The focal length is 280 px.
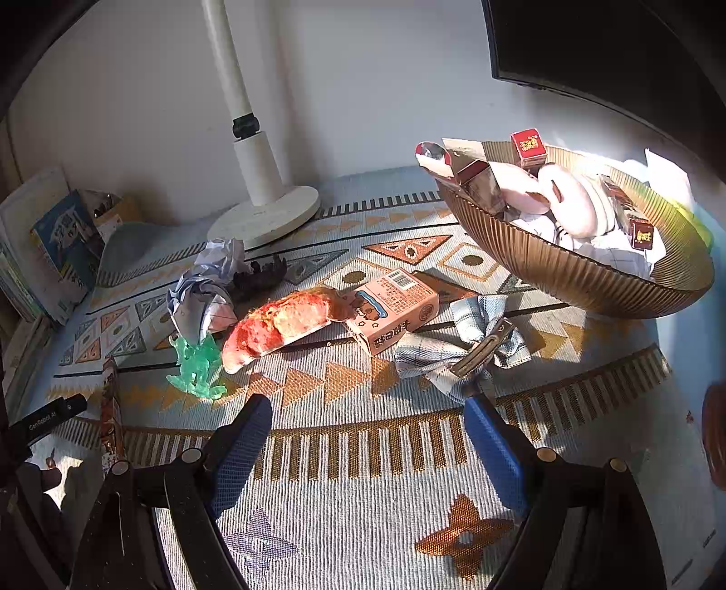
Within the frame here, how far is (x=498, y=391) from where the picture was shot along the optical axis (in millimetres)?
138

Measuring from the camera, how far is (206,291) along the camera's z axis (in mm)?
188

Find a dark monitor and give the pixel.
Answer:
(613,50)

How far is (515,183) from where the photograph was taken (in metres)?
0.152

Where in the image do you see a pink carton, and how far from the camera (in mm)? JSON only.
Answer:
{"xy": [394, 309], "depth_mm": 165}

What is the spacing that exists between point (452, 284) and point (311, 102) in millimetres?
331

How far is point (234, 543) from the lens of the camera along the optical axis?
0.098 metres

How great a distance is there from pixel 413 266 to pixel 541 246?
0.121m

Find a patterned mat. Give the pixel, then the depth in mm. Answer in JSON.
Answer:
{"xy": [363, 477], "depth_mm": 120}

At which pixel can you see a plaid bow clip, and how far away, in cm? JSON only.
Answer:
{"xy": [472, 350], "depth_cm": 14.4}

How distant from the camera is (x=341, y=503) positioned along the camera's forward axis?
0.367 ft

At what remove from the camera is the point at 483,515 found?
9.6 centimetres

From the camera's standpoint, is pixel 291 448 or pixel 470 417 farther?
pixel 291 448

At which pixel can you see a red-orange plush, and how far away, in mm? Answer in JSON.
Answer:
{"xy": [282, 325], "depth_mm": 158}

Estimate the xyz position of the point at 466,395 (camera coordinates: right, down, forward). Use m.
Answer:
(0.049, 0.036, 0.127)

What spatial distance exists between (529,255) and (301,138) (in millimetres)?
369

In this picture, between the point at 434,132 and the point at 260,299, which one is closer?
the point at 260,299

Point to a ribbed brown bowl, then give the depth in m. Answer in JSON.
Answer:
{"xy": [586, 277], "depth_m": 0.102}

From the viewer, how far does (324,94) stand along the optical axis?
294mm

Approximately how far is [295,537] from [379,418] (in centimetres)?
7.7

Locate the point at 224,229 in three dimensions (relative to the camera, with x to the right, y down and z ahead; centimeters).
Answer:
(-18.1, -11.7, 31.1)

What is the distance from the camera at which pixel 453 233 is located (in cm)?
24.9

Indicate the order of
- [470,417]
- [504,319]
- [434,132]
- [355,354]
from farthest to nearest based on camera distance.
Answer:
1. [434,132]
2. [355,354]
3. [504,319]
4. [470,417]
